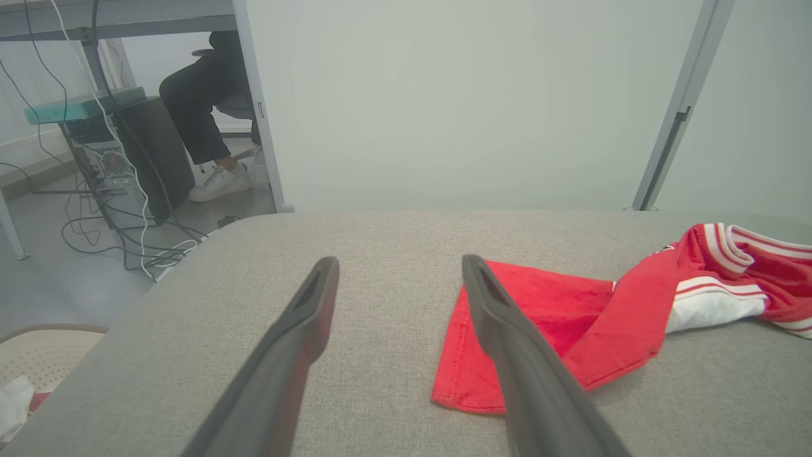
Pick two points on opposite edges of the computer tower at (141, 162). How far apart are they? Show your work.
Physical size ≈ 41.4 cm
Endpoints: (87, 180), (184, 149)
Size in pixels = √((184 − 87)² + (180 − 149)²) = 102 px
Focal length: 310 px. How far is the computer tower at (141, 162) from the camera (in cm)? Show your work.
Distance from the camera = focal length × physical size ÷ size in pixels = 310 × 41.4 ÷ 102 = 125.8 cm
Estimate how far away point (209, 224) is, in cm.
137.8
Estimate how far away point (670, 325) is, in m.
0.261
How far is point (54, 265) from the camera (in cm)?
107.6
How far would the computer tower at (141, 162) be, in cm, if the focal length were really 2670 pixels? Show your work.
Distance from the camera = focal length × physical size ÷ size in pixels = 2670 × 41.4 ÷ 102 = 1083.7 cm
